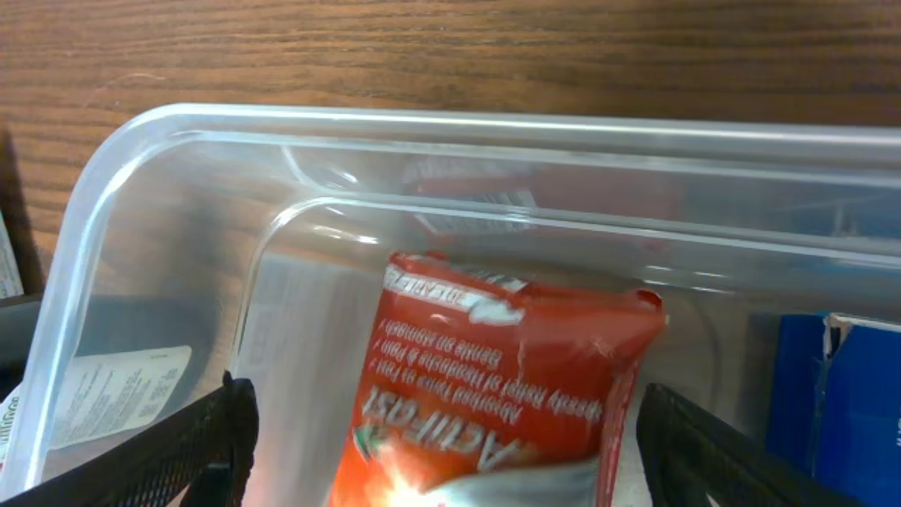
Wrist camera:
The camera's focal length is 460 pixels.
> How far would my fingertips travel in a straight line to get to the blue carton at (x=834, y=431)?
About 3.2 inches.
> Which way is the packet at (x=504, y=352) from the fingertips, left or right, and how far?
0.5 inches right.
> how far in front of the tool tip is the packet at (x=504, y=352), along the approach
About 0.3 inches.
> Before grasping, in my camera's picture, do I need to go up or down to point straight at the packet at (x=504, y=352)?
Up.
